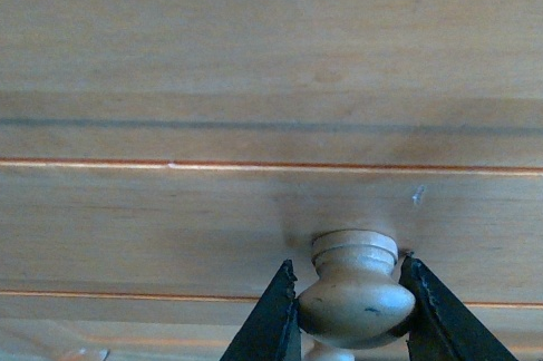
Input: What gripper opening do I need for the pale round knob at pixel (357, 300)? No need to be exact.
Output: 0.02 m.
Input: Depth estimate for the pale round knob at pixel (357, 300), please. No need to be exact.
Output: 0.08 m.
